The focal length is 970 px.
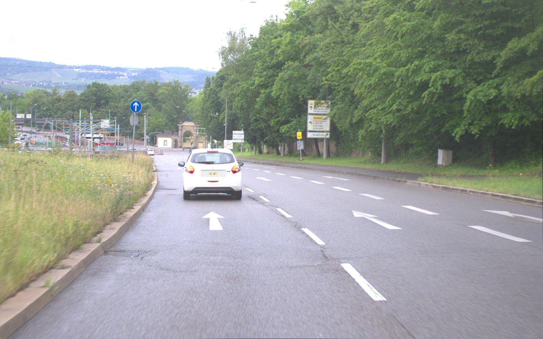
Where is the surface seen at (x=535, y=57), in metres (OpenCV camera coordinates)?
(11.83, -4.82, 43.18)

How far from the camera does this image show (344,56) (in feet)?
224

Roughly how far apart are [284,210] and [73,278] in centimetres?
1365

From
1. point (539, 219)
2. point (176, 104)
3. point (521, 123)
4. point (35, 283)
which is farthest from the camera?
point (176, 104)

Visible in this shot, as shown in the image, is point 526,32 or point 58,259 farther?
point 526,32

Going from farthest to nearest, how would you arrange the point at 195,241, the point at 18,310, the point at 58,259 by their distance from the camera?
the point at 195,241
the point at 58,259
the point at 18,310

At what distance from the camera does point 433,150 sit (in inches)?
2175

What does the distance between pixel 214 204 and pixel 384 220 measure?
21.3 feet

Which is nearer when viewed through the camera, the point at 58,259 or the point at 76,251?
the point at 58,259

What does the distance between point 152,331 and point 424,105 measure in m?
35.1

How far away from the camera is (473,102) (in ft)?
142

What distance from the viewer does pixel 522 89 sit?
39177 mm

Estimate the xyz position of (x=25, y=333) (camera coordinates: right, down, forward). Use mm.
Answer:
(-2017, 1374, 7991)

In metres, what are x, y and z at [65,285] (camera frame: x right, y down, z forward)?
(-2.10, 1.22, 9.95)

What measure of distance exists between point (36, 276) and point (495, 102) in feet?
106

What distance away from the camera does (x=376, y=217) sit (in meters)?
21.2

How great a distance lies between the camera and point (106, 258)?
1337cm

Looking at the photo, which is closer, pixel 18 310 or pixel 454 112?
pixel 18 310

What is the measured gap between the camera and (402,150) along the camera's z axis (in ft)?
206

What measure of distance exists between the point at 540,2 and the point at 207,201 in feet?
68.6

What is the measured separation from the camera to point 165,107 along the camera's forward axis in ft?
155

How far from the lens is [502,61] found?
4595cm

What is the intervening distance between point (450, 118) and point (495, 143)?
3.35m
